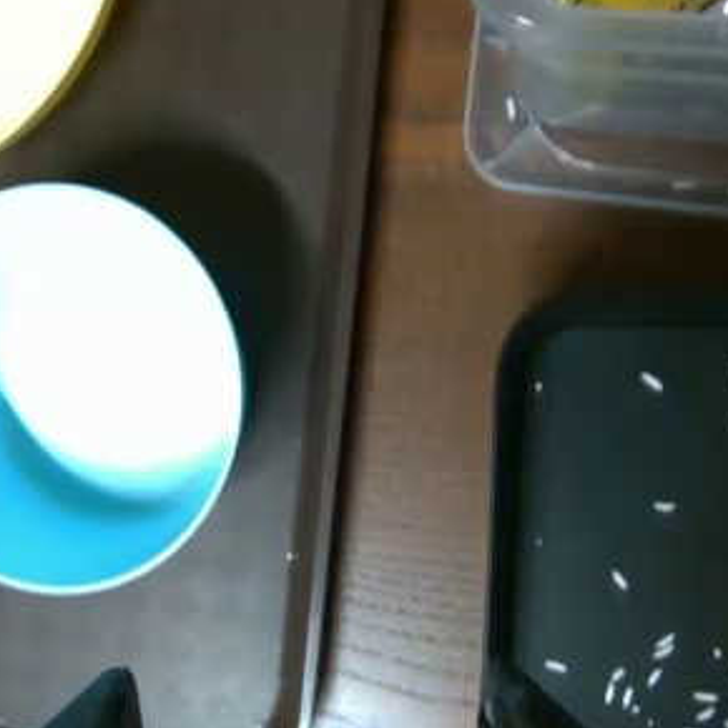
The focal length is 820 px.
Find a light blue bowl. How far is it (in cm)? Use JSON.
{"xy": [58, 387], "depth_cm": 28.6}
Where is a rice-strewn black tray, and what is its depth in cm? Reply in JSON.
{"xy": [611, 445], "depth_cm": 24.8}
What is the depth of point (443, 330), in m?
0.260
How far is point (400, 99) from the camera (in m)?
0.257
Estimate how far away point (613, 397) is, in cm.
24.7
